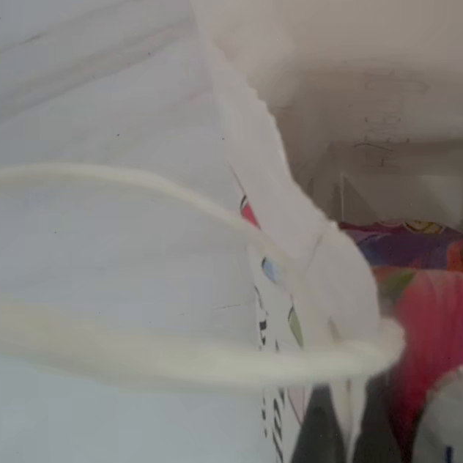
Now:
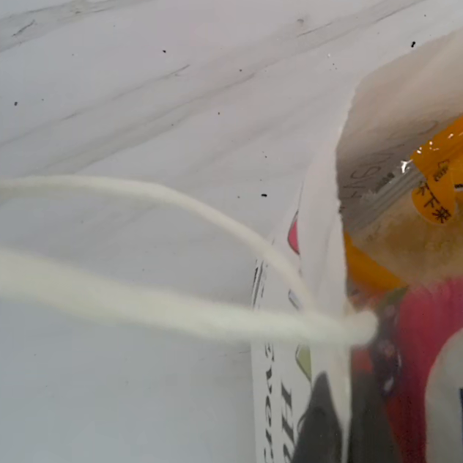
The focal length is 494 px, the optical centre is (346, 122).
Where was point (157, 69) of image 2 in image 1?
out of view
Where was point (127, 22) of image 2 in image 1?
out of view
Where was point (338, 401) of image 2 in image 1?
on the gripper
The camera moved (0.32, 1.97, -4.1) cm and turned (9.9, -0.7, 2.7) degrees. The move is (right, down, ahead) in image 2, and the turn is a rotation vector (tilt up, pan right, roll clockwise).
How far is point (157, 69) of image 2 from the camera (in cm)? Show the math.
In image 1: out of view, so can't triangulate
Estimated depth ≈ 42.1 cm
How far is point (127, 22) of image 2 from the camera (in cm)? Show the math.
In image 1: out of view, so can't triangulate
Estimated depth ≈ 44.0 cm
